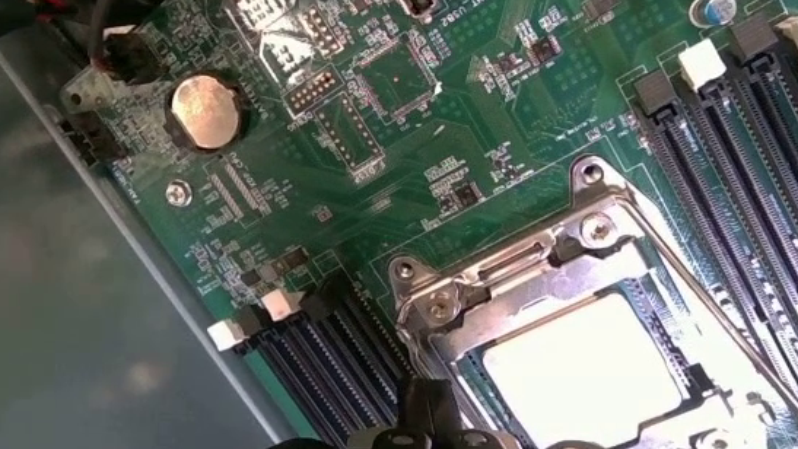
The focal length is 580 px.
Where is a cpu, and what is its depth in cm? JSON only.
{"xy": [590, 366], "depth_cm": 15.3}
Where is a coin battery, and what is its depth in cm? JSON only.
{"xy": [203, 111], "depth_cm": 15.5}
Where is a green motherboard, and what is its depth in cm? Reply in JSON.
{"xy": [499, 38], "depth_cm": 14.0}
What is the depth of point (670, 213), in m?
0.14
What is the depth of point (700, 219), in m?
0.14
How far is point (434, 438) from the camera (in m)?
0.12
